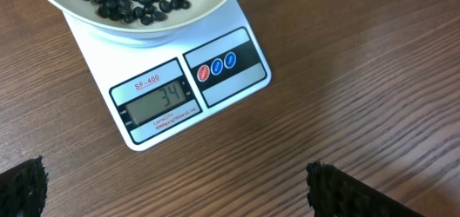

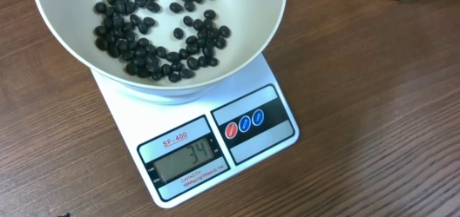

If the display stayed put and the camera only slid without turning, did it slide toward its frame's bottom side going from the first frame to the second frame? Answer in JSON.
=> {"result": "no"}
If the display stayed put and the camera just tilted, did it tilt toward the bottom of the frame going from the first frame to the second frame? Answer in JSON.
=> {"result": "no"}
